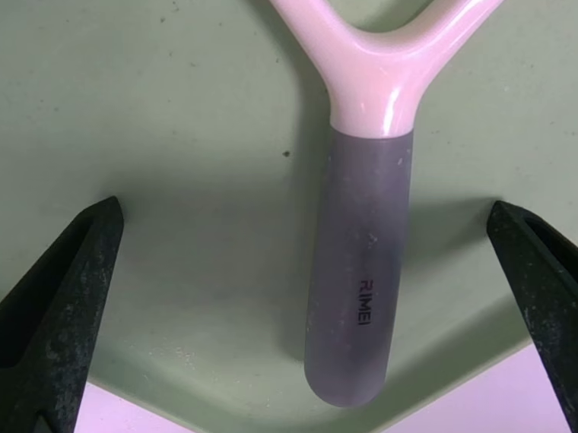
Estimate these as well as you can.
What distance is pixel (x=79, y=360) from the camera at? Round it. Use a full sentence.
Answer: Seen from the camera, pixel (x=79, y=360) lies at a depth of 0.09 metres.
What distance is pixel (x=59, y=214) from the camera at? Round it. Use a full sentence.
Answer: Seen from the camera, pixel (x=59, y=214) lies at a depth of 0.12 metres.
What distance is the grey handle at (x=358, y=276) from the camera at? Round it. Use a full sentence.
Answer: Seen from the camera, the grey handle at (x=358, y=276) lies at a depth of 0.11 metres.
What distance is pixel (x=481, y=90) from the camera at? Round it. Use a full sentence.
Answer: Seen from the camera, pixel (x=481, y=90) lies at a depth of 0.11 metres.
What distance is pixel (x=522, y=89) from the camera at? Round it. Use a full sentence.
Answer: Seen from the camera, pixel (x=522, y=89) lies at a depth of 0.11 metres.
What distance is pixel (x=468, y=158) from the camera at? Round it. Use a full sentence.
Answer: Seen from the camera, pixel (x=468, y=158) lies at a depth of 0.12 metres.
